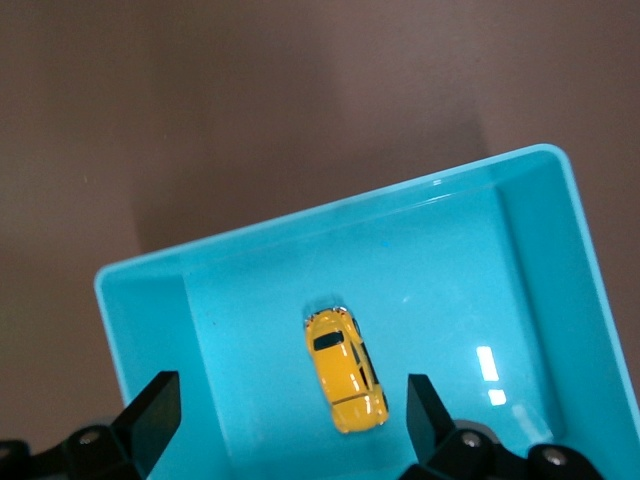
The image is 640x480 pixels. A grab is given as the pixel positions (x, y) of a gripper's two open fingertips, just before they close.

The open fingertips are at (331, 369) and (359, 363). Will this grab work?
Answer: No

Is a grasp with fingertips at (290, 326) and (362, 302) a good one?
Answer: No

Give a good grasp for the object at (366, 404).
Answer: [[311, 376], [381, 356]]

